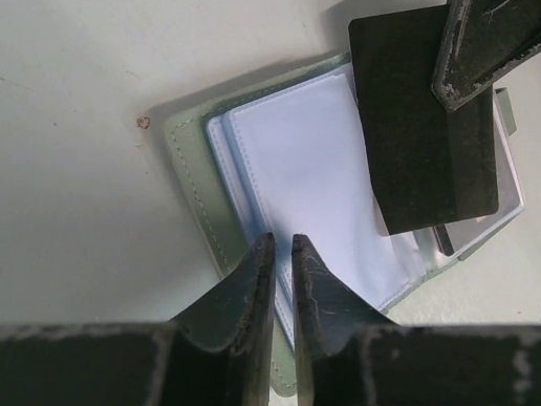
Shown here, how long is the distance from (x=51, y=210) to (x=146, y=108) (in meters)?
0.041

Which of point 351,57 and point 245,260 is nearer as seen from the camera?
point 245,260

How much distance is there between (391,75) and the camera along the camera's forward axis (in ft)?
0.550

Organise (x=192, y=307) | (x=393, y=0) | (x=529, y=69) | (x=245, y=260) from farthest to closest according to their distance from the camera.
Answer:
(x=529, y=69)
(x=393, y=0)
(x=245, y=260)
(x=192, y=307)

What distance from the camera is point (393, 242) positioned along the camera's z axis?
180 millimetres

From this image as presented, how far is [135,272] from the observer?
139mm

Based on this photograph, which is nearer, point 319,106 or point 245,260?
point 245,260

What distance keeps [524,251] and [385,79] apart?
138 mm

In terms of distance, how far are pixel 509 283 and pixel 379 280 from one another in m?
0.099

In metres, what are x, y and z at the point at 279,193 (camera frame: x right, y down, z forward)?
(0.003, -0.003, 0.154)

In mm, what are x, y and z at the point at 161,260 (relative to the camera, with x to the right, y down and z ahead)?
(-34, 18, 143)

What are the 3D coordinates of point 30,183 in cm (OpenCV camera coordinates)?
(-6.6, -0.6, 12.6)

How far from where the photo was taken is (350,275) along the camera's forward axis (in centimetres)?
16.9

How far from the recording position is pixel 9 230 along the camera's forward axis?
12.3 centimetres

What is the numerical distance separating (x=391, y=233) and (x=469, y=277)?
66mm

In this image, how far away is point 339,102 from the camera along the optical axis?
0.548ft

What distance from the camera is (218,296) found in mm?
94

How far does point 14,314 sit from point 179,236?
1.94 inches

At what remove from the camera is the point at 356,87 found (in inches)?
6.61

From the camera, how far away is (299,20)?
0.554ft

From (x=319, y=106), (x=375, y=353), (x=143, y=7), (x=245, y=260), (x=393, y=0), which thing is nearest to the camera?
(x=375, y=353)

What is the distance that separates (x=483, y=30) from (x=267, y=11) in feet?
0.256

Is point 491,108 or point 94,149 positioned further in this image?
point 491,108
